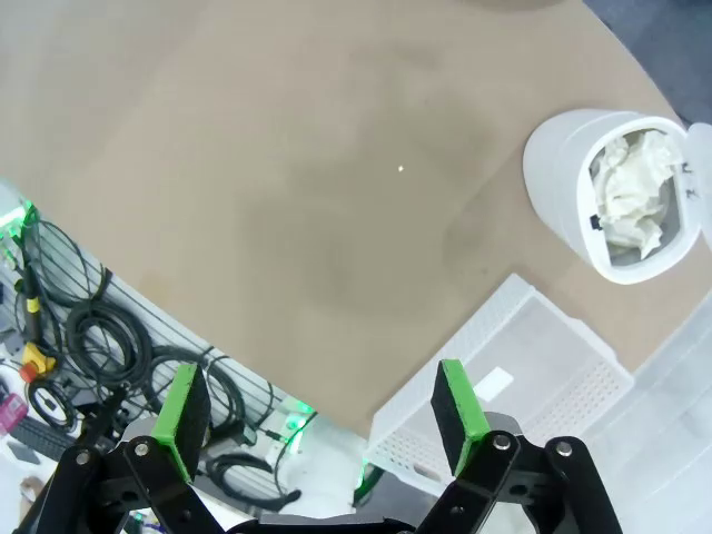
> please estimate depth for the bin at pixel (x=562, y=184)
I'd say 11.2 in.
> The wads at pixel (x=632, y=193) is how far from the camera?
Estimated at 10.5 in.
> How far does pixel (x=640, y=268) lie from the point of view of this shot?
The depth is 11.2 in.
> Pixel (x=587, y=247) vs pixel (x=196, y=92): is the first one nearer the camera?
Yes.
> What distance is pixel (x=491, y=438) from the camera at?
Somewhere near 3.8 in.
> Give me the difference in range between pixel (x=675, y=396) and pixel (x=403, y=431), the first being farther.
Roughly 24.5 in.
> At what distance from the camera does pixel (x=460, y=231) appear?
Maybe 16.5 in.
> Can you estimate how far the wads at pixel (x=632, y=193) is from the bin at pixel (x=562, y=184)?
It's about 2.5 in.
